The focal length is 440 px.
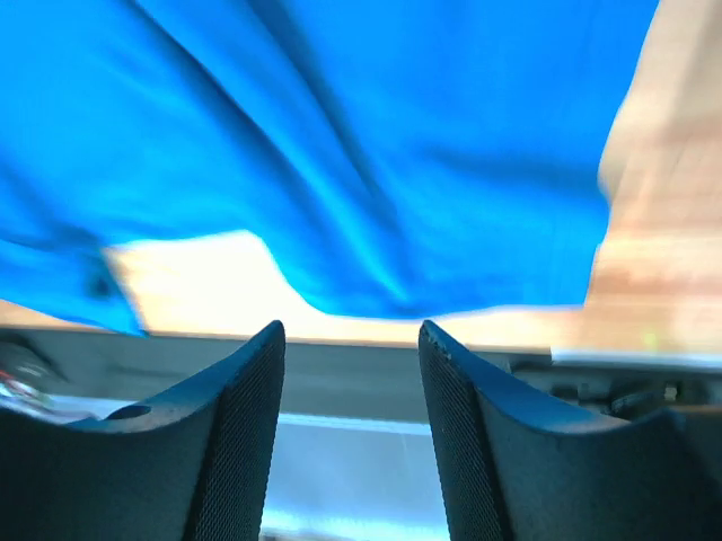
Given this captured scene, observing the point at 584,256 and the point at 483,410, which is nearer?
the point at 483,410

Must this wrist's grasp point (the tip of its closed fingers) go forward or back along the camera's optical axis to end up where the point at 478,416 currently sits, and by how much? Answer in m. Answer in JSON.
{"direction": "back", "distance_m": 0.071}

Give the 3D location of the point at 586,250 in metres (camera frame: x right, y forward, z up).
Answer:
(0.121, 0.228, 0.009)

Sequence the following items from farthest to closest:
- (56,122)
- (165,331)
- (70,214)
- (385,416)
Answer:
(385,416) > (165,331) > (70,214) > (56,122)

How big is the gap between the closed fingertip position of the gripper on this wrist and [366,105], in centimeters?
10.0

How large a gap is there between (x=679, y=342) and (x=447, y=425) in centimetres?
24.8

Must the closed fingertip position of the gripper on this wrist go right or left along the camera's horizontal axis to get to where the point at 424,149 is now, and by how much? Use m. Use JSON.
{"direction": "right", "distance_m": 0.033}

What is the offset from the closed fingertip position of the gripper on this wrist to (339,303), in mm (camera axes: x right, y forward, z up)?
(-10, 134, -2)

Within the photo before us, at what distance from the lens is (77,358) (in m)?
0.405

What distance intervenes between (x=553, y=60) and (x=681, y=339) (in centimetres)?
20.8

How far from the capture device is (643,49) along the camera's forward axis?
0.158 metres

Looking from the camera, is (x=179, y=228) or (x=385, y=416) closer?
(x=179, y=228)

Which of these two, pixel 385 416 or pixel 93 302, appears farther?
pixel 385 416

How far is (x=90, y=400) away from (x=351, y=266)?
37.4 cm

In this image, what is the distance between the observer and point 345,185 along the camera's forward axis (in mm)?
221

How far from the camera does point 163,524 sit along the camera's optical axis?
0.061m

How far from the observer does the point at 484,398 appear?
0.080 metres

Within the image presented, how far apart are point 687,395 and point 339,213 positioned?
0.248m

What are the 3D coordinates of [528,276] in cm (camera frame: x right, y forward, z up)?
(9.8, 24.7, -0.5)

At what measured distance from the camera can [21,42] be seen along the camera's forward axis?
19.1 centimetres

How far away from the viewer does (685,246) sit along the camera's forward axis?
0.218m

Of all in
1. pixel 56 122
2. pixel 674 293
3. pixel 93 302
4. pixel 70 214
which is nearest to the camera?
pixel 56 122

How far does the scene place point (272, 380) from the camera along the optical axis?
0.121 meters

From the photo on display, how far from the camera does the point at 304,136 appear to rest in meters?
0.205

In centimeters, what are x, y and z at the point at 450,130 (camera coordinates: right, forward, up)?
(4.2, 19.2, 6.1)

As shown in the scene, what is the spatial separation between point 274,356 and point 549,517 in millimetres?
84

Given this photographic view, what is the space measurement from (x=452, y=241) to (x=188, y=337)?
9.11 inches
